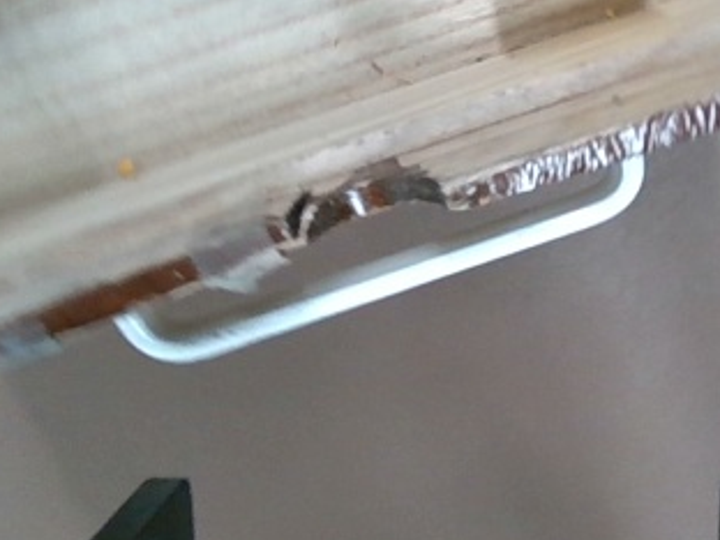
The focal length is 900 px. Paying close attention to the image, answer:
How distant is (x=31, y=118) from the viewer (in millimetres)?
286

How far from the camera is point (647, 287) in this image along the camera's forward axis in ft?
1.42

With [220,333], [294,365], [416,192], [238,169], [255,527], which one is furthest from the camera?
[255,527]

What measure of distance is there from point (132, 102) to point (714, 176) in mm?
271

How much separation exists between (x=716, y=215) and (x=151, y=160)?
0.27m

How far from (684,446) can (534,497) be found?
84 millimetres

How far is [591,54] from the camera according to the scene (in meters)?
0.25

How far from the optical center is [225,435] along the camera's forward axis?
461 millimetres

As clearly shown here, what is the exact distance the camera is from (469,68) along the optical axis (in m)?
0.28

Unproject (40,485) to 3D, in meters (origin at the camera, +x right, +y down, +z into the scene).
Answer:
(-0.151, 0.103, 0.471)

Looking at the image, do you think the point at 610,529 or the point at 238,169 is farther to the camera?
the point at 610,529

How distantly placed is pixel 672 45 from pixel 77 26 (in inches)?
6.88

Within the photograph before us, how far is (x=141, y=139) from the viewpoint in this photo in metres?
0.29

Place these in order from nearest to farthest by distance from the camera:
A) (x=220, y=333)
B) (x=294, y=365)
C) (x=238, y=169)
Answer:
(x=238, y=169)
(x=220, y=333)
(x=294, y=365)

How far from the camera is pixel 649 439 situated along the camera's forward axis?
46.3 centimetres

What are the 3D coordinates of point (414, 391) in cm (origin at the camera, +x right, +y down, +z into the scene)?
(2.8, 6.0, 45.3)

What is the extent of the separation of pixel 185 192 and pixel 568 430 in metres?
0.27

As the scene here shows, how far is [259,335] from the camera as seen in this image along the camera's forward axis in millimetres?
288

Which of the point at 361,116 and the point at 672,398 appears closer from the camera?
the point at 361,116

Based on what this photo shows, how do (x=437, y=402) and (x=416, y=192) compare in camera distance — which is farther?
(x=437, y=402)

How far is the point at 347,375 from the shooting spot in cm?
45.0

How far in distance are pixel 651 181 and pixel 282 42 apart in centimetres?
21.3

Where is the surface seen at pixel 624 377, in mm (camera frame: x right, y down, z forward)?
(135, 55, 450)
